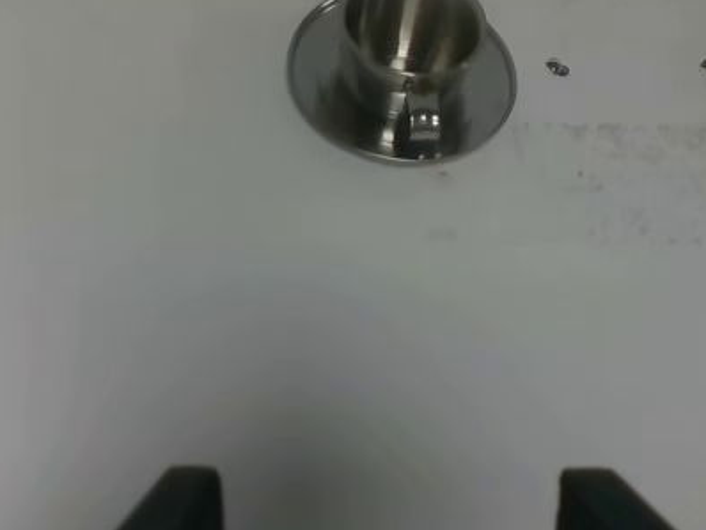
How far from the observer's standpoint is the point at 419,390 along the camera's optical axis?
0.377m

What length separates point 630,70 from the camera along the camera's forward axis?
46.3 cm

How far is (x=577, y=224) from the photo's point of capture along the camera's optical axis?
1.373 ft

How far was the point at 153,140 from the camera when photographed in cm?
42.1

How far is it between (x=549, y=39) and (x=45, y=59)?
213 millimetres

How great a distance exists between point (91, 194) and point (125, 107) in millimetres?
43

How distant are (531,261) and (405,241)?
0.049 meters

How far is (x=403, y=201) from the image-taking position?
41.7 cm

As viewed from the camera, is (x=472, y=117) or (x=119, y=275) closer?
(x=119, y=275)

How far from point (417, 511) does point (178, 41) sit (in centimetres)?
21.9

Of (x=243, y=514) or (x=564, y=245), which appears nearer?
(x=243, y=514)

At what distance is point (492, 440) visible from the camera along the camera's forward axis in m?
0.369

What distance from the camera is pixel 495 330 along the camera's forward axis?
1.284ft

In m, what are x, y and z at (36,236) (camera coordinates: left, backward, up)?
(0.115, -0.394, 0.010)

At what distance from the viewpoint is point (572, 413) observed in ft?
1.237

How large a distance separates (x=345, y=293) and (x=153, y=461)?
0.298 feet

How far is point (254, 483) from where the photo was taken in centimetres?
35.4

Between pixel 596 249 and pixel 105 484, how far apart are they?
200 mm

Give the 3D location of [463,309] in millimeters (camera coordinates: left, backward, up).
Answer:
(-41, -395, -16)

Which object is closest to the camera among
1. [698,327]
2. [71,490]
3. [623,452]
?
[71,490]

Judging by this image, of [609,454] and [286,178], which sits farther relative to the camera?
[286,178]

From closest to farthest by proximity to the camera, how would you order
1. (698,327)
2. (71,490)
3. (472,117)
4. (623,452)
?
(71,490) < (623,452) < (698,327) < (472,117)

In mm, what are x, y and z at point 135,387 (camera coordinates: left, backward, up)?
(74, -368, -41)
